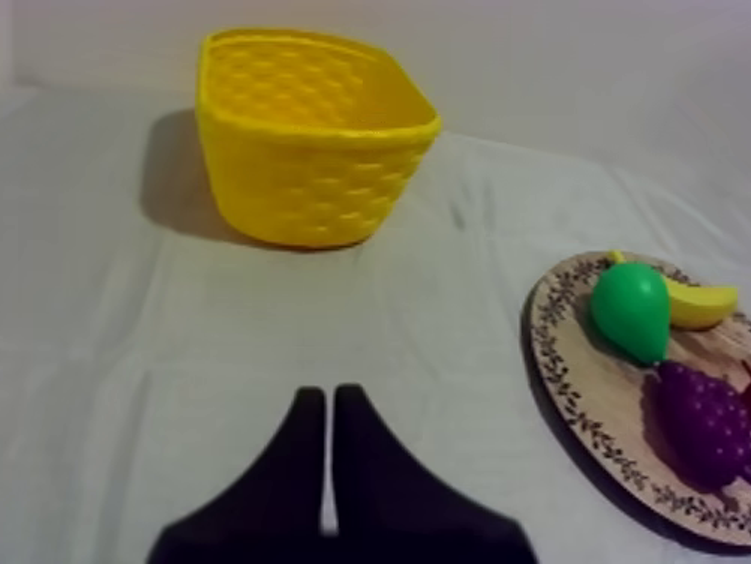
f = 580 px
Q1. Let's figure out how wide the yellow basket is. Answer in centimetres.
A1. 16.9 centimetres

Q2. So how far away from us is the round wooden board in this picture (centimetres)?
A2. I'd estimate 39.6 centimetres.

